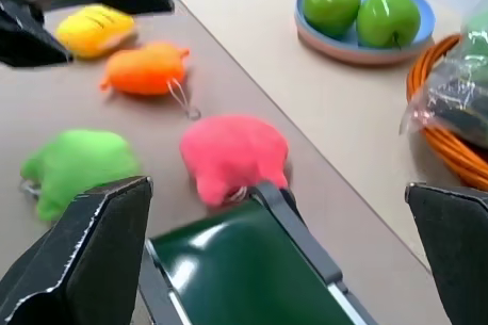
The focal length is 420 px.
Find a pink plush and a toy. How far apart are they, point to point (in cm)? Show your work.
Pink plush: pixel (230, 152), depth ≈ 34.4 cm
Toy: pixel (79, 161), depth ≈ 33.0 cm
Difference across the image ≈ 11.9 cm
Depth difference = 34.4 - 33.0 = 1.4 cm
Distance = √(difference across the image² + depth difference²) = √(11.9² + 1.4²) = 12.0 cm
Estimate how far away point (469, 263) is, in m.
0.08
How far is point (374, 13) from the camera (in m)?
0.49
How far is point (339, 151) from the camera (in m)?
0.41
